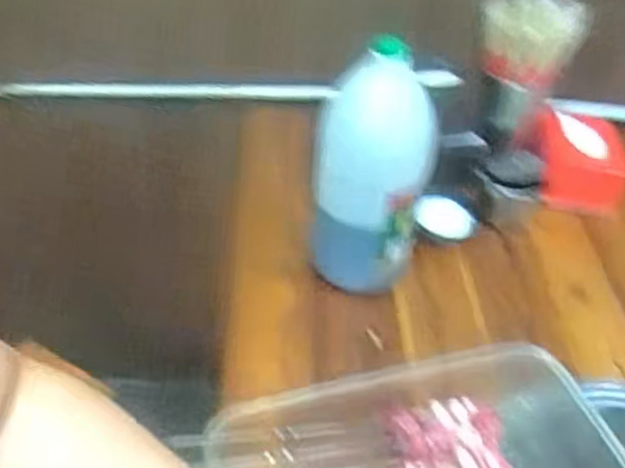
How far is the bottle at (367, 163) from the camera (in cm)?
74.4
